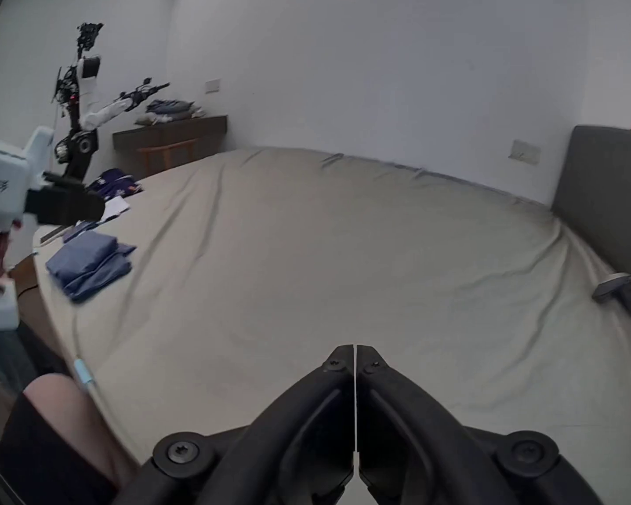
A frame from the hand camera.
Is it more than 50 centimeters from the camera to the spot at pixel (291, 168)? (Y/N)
Y
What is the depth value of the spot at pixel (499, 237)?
58.2 centimeters or so.
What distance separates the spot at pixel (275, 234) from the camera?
That's 56.4 centimeters.
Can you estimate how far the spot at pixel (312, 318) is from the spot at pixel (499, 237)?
59.3 centimeters or so.
